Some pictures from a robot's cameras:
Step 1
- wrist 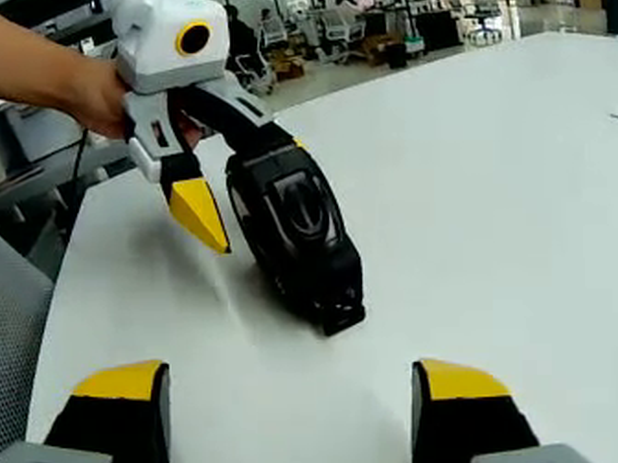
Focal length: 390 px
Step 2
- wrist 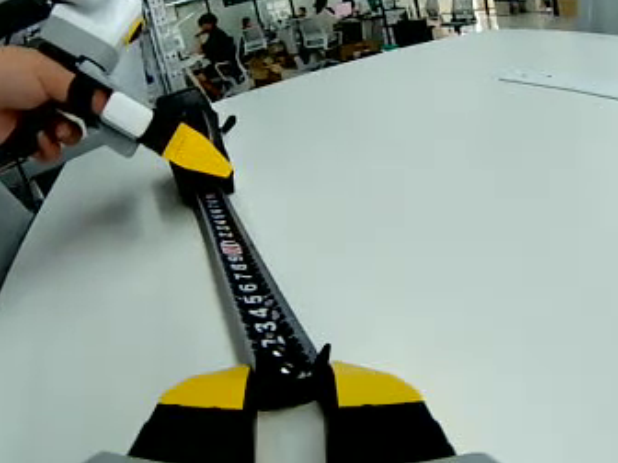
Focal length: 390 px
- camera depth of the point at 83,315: 19.4 cm
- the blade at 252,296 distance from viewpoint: 16.5 cm
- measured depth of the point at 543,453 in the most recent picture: 8.6 cm
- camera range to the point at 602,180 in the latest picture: 19.0 cm
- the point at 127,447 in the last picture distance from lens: 11.7 cm
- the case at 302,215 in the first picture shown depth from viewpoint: 18.3 cm
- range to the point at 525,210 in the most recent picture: 19.0 cm
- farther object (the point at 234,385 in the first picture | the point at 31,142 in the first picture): the point at 31,142 in the first picture
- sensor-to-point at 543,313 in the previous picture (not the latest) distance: 16.5 cm
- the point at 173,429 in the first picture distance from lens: 16.1 cm
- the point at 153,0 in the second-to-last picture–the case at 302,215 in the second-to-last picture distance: 17.5 cm
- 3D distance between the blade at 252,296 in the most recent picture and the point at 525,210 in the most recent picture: 14.9 cm
